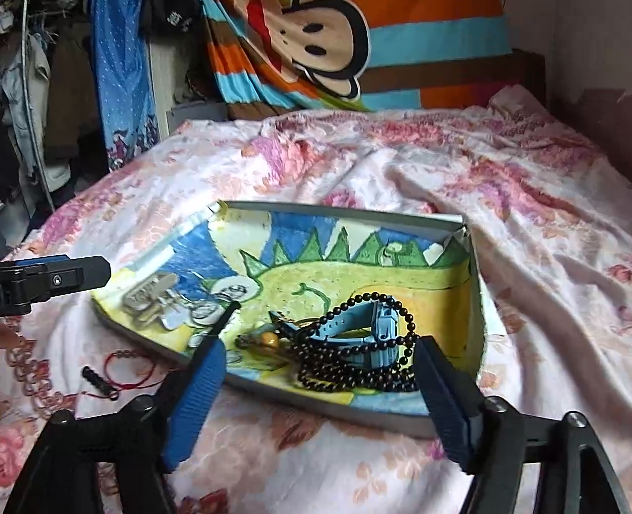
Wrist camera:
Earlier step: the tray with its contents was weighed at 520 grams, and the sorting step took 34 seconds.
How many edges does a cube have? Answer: Twelve edges
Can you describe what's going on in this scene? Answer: A gripper with two dark fingers with blue pads is held over a bed with a pink floral cover. Between the fingers is a shallow tray with a colorful cartoon painting inside, holding black beads, a blue strap and some other small items. Clothes hang on the left, and a striped cloth with a cartoon face hangs at the back.
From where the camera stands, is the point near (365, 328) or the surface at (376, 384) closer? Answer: That's the surface at (376, 384).
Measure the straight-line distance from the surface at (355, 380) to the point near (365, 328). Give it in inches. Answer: About 1.6 inches.
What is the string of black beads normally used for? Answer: It is normally worn as jewelry.
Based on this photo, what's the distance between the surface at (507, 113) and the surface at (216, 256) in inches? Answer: Looks like 50.3 inches.
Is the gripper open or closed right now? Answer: The gripper is open, with a wide gap between its two fingers.
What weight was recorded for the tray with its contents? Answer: The recorded weight was 520 grams.
